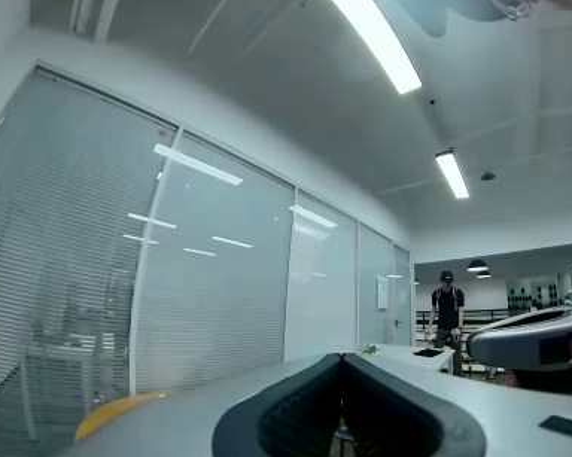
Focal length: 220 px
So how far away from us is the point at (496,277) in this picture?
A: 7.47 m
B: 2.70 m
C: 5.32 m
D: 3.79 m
D

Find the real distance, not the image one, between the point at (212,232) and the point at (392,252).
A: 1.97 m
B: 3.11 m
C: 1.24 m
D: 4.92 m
B

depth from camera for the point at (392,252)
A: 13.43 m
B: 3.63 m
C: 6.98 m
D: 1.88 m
B

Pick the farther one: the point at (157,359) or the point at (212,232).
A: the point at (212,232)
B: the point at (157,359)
A

